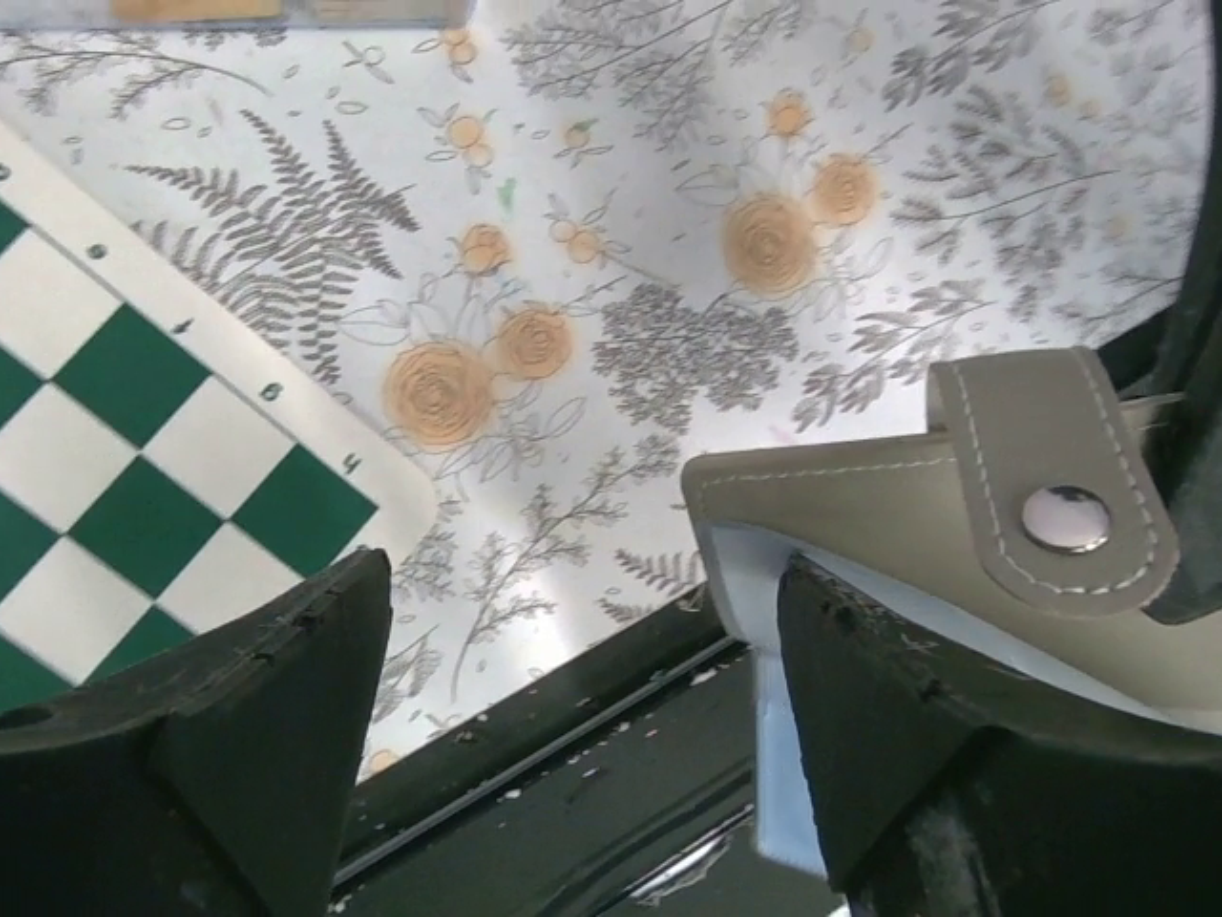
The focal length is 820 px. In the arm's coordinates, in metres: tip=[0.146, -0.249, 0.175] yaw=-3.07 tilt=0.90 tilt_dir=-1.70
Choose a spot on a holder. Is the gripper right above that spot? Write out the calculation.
Holder: pixel (904, 516)
Going straight down, the gripper lands at: (471, 518)
Error right in the picture ≈ 0.046 m
Error up in the picture ≈ 0.011 m
Picture right, in the arm's axes = (cos(yaw), sin(yaw)) = (cos(-3.07), sin(-3.07)) = (-0.997, -0.072)
Picture up, in the arm's axes = (-sin(yaw), cos(yaw)) = (0.072, -0.997)
Move = error right × picture right + error up × picture up = 0.046 × (-0.997, -0.072) + 0.011 × (0.072, -0.997) = (-0.045, -0.014) m
New position = tip + move = (0.146, -0.249) + (-0.045, -0.014) = (0.101, -0.263) m
Length of the move = √((-0.045)² + (-0.014)²) = 0.047 m
Lined up (within 0.02 m)? 0.047 ≥ 0.02, so no
